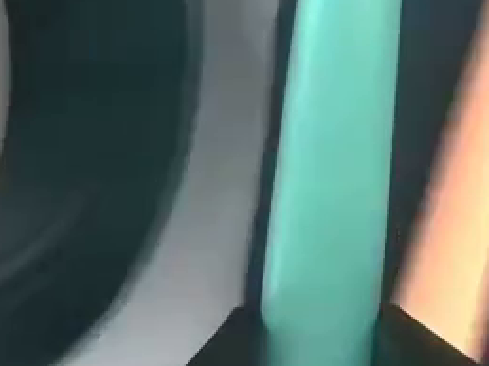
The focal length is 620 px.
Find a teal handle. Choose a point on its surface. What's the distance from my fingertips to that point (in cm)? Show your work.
Where the fingertips would meet: at (311, 328), depth ≈ 10.9 cm
Teal handle: at (321, 289), depth ≈ 9.9 cm
Ahead = object depth - fingertip depth = 9.9 - 10.9 = -1.0 cm
Right of the fingertips ≈ 0.1 cm
Down from the fingertips ≈ -0.8 cm
Straight-line distance = √(ahead² + right² + down²) = √((-1.0)² + 0.1² + (-0.8)²) = 1.3 cm
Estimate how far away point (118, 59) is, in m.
0.13
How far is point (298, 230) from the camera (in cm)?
10.0
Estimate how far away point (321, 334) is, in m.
0.10
